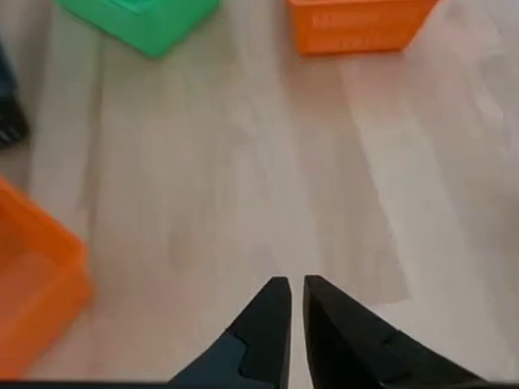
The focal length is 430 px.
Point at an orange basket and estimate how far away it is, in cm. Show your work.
Pixel: (359, 15)
Opposite edges: (292, 15), (428, 15)
Size in the image = 428 - 292 = 136 px
Real size ≈ 9.6 cm
Distance from the camera = focal length × real size / size in the image = 430 × 9.6 / 136 = 30.4 cm
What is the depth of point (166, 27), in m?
0.322
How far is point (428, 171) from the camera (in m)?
0.289
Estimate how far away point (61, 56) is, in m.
0.348
